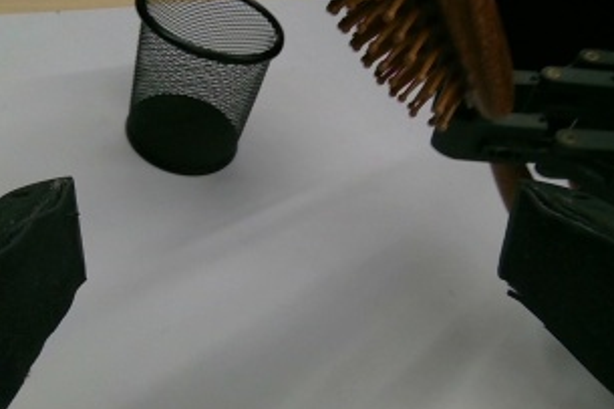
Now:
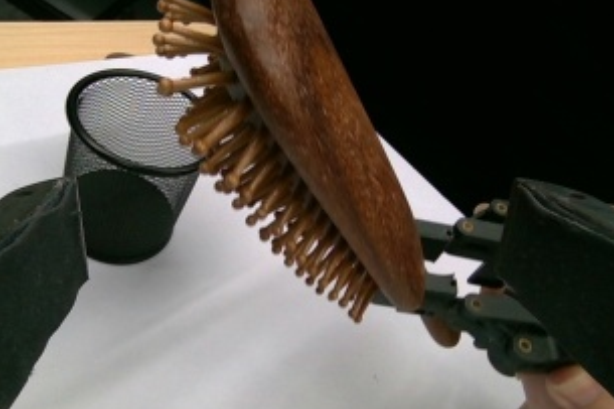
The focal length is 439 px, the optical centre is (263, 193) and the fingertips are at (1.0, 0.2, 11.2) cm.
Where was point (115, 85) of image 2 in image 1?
out of view
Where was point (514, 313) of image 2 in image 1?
[613, 143]
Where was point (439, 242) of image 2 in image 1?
[524, 87]
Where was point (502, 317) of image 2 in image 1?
[600, 148]
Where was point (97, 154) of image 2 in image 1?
[170, 42]
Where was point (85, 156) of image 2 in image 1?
[157, 49]
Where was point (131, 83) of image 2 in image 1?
out of view
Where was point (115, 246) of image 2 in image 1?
[184, 156]
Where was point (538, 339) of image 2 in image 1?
out of view
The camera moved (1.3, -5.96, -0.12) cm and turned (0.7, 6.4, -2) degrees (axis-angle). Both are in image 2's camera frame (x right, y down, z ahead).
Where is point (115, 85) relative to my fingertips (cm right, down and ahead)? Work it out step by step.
Match in image 1: out of view, so can't triangulate
Depth ≈ 27.1 cm
Right of the camera = (x - centre x) · depth / focal length = (115 - 263) · 27.1 / 439 = -9.1 cm
Down from the camera = (y - centre y) · depth / focal length = (85 - 193) · 27.1 / 439 = -6.7 cm
Offset = (right, down, depth) - fingertips = (-9.1, -6.7, 27.1) - (1.0, 0.2, 11.2) = (-10.1, -6.9, 15.9) cm
Would the fingertips close on that exact spot? no
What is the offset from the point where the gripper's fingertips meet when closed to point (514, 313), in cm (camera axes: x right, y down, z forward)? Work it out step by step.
Match in image 1: (613, 143)
Lens distortion: small
Corrected for the turn = (613, 143) rotated by (-0.7, -6.4, 2) degrees = (540, 163)
Shift in y = 163 - 313 = -150 px
Pixels from centre = 163 - 193 = -30 px
Depth = (focal length · move down - pixels from centre · move ahead) / shift = (439 · (-5.96) - (-30) · (-0.12)) / (-150) = (-2616.44 - 3.6) / (-150) = -2620.04 / (-150) = 17.5 cm
Right of the camera = (x - centre x) · depth / focal length = (514 - 263) · 17.5 / 439 = 10.0 cm
Down from the camera = (y - centre y) · depth / focal length = (313 - 193) · 17.5 / 439 = 4.8 cm
Offset = (right, down, depth) - fingertips = (10.0, 4.8, 17.5) - (1.0, 0.2, 11.2) = (9.0, 4.6, 6.3) cm
Would the fingertips close on that exact spot? no
